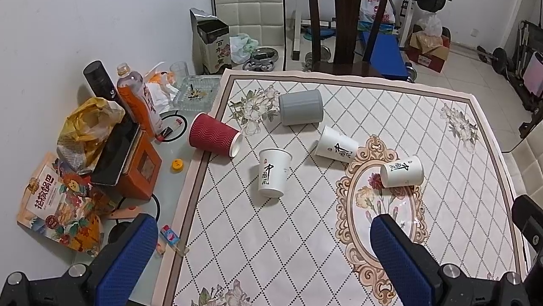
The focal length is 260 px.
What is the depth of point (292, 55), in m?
2.10
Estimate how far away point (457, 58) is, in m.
2.11
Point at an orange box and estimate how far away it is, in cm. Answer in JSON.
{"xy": [134, 165], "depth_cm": 50.1}
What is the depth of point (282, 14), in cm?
134.1
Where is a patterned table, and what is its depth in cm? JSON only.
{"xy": [302, 259], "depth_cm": 46.3}
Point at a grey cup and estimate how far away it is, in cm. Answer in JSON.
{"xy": [300, 106], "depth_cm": 61.7}
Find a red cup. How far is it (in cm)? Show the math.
Position in the image: (214, 139)
Edges: (190, 127), (238, 143)
Size in pixels = √((238 − 190)² + (143 − 127)²) = 51 px
Physical size ≈ 11.7 cm
Distance from the camera = focal length × physical size / size in pixels = 260 × 11.7 / 51 = 59.6 cm
